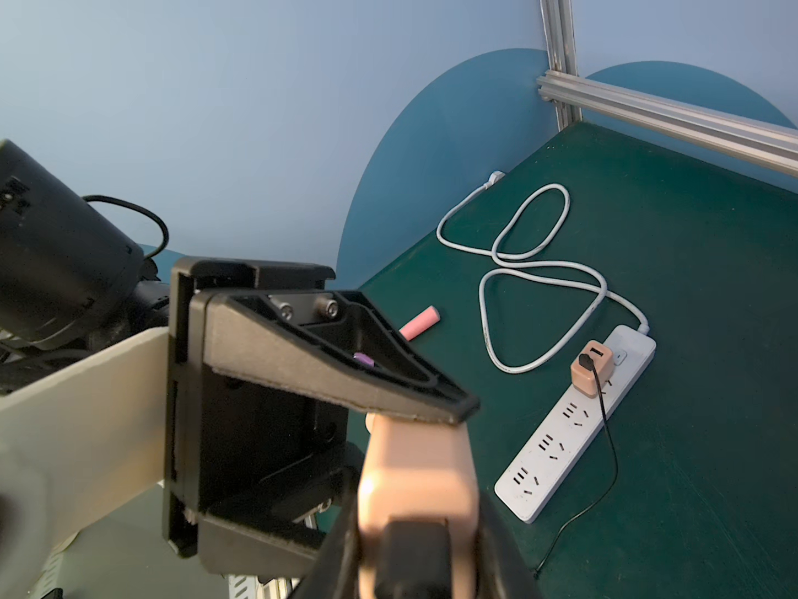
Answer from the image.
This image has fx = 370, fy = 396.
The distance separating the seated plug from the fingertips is 2.9 cm.
